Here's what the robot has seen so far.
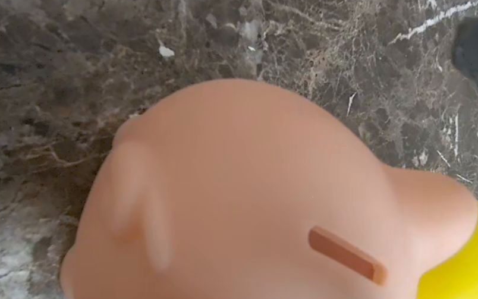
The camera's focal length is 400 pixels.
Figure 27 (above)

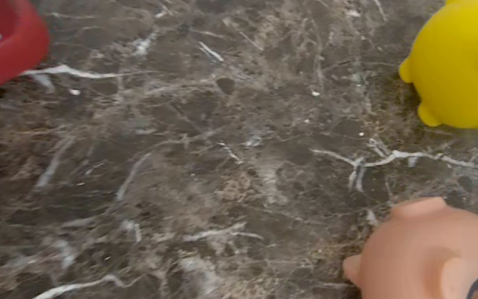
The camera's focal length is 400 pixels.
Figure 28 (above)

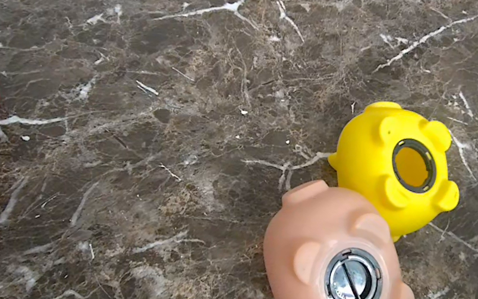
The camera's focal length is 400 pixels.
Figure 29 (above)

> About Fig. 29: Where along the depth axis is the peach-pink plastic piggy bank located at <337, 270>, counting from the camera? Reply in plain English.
Its depth is about 27.6 cm.
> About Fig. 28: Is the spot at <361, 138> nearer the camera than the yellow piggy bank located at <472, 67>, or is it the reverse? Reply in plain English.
The yellow piggy bank located at <472, 67>.
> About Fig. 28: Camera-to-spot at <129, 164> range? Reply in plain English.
31.7 cm.
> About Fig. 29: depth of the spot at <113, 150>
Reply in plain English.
Approximately 39.5 cm.
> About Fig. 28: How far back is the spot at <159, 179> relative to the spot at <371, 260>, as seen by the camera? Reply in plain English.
5.6 cm more distance.
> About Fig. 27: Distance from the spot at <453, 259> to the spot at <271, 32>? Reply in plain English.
About 14.3 cm apart.
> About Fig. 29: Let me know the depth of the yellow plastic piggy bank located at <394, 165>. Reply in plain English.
Approximately 32.8 cm.
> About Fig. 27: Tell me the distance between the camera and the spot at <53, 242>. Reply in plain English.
The camera is 15.3 cm from the spot at <53, 242>.
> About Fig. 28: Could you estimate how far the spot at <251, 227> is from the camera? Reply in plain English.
Maybe 31.4 cm.
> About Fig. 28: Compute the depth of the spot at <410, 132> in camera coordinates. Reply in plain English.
It's about 38.0 cm away.
